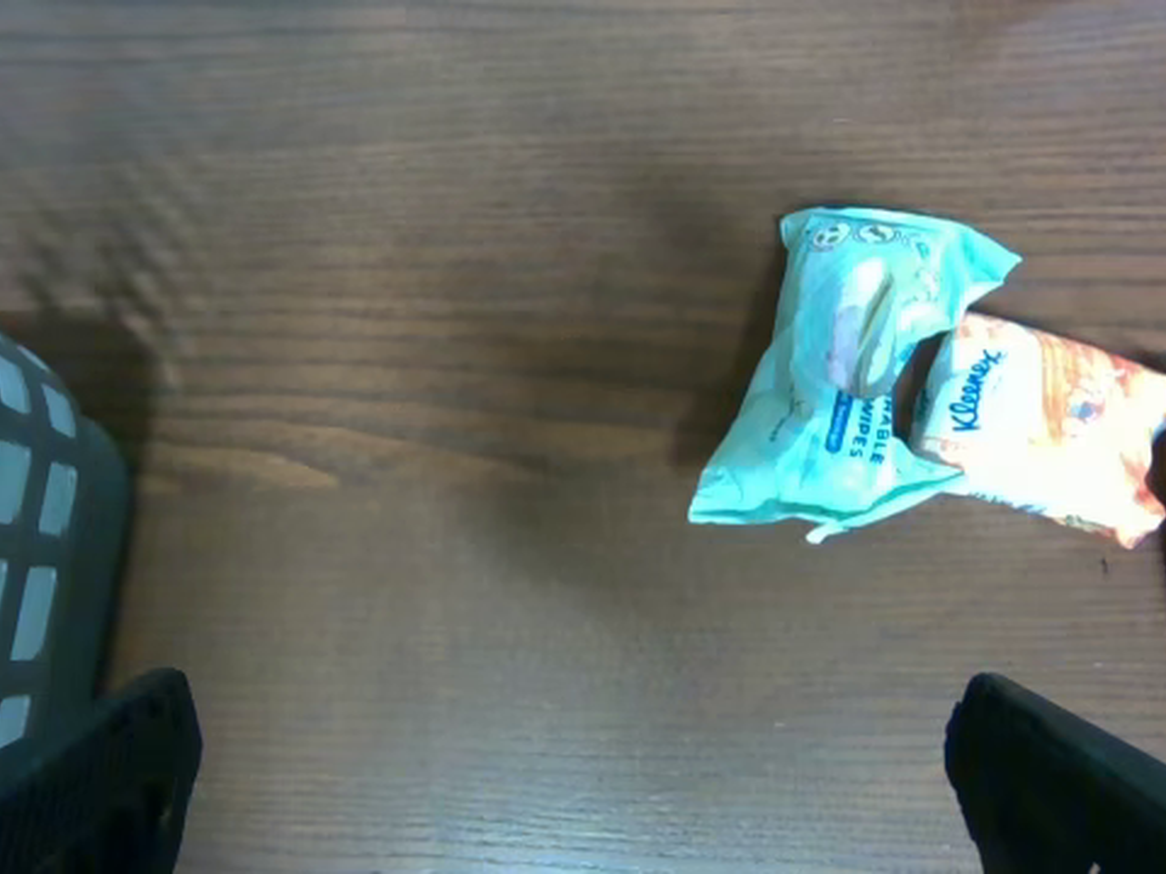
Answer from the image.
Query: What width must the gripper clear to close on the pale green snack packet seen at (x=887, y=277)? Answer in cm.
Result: 6.0 centimeters
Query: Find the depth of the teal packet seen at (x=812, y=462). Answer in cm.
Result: 22.6 centimeters
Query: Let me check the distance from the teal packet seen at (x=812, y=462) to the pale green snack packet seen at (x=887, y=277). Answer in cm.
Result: 6.4 centimeters
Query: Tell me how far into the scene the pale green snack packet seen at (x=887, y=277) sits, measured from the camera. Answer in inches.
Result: 9.4 inches
